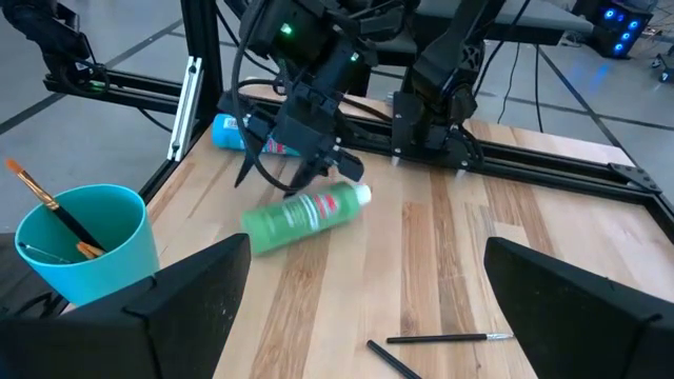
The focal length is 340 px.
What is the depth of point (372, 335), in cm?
34.0
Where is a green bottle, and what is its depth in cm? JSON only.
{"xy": [286, 221], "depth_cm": 38.1}
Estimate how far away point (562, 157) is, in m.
0.593
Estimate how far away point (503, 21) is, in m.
0.776
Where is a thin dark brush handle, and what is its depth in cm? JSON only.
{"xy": [392, 362], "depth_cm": 32.1}
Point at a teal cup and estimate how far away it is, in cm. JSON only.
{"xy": [103, 205], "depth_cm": 27.0}
